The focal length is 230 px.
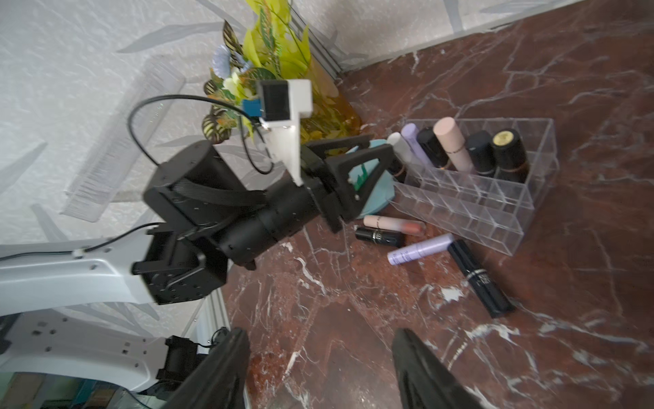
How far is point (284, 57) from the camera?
0.418m

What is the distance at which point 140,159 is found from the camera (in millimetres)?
572

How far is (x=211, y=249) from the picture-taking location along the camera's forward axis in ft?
0.792

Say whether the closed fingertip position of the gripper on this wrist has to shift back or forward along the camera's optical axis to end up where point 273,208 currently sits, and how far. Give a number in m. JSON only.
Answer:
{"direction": "forward", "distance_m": 0.143}

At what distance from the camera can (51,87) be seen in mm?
476

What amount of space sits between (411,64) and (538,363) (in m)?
0.477

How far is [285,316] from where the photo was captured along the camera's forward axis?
43.3 centimetres

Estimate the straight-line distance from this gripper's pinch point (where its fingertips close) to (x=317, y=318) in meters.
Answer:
0.304

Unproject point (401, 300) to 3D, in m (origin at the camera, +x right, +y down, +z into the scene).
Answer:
(0.104, 0.110, 0.289)

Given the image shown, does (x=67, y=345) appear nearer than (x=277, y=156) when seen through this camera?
No

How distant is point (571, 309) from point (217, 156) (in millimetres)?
321

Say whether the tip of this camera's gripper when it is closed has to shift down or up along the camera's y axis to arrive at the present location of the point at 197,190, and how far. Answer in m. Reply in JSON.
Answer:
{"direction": "up", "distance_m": 0.063}

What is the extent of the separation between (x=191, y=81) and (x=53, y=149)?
32.3 cm

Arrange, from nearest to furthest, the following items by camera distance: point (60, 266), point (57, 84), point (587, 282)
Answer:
1. point (587, 282)
2. point (60, 266)
3. point (57, 84)

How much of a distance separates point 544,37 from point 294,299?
0.516 metres

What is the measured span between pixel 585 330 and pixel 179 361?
54.3 cm

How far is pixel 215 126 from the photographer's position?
0.490m

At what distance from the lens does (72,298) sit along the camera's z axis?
0.751 ft

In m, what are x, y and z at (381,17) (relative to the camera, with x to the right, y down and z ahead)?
(0.138, -0.386, 0.506)

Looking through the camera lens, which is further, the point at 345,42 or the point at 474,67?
the point at 345,42

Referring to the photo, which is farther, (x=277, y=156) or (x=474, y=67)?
(x=474, y=67)

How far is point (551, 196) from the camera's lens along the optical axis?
0.226 metres

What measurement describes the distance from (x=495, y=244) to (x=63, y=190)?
2.702ft

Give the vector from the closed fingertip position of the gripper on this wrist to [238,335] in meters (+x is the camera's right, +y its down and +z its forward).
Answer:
(-0.031, -0.004, -0.007)

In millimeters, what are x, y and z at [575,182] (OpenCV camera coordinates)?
(244, -21, 218)

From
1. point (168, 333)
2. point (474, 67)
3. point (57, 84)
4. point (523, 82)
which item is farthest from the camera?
point (168, 333)

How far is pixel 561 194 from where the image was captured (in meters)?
0.221
